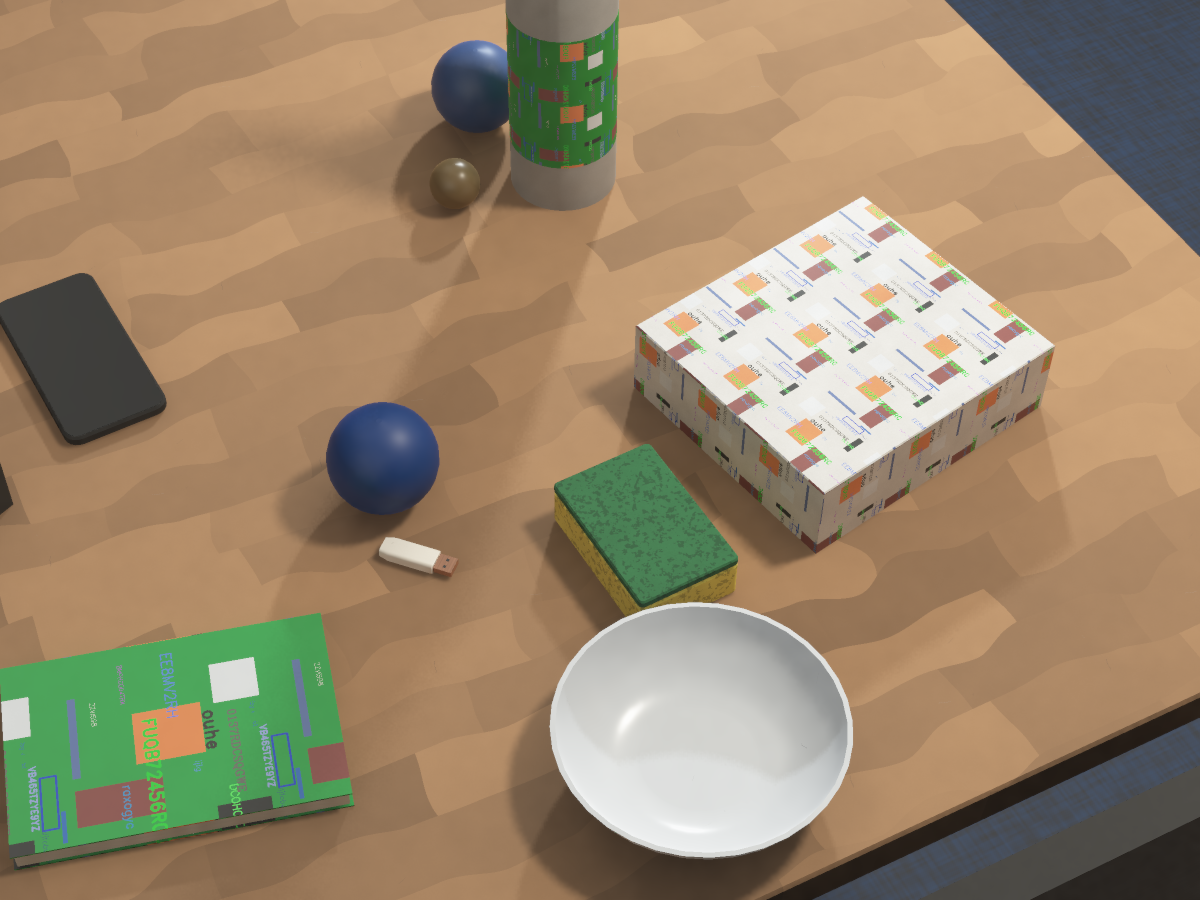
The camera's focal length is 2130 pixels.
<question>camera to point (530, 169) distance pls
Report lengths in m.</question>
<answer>1.50 metres</answer>
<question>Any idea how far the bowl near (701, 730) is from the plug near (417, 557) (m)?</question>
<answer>0.21 metres</answer>
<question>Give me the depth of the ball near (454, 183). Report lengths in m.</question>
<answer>1.49 metres</answer>
